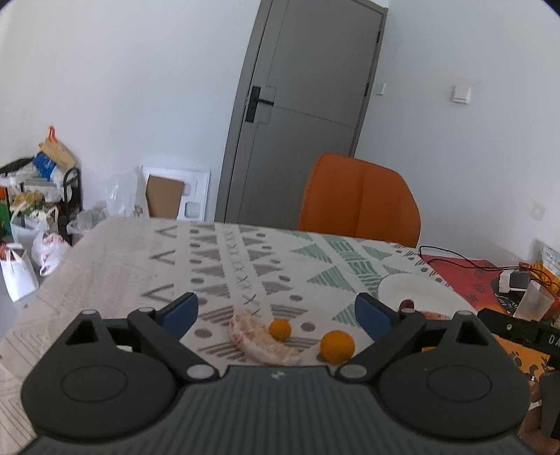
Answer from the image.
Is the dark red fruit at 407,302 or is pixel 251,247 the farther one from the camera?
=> pixel 251,247
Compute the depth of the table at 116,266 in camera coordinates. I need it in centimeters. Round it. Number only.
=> 31
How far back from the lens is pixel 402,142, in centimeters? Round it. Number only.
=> 126
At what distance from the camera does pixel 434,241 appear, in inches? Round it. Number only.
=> 41
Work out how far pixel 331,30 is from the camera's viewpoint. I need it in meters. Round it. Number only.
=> 1.30
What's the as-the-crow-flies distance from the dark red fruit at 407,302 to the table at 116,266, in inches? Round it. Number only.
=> 17
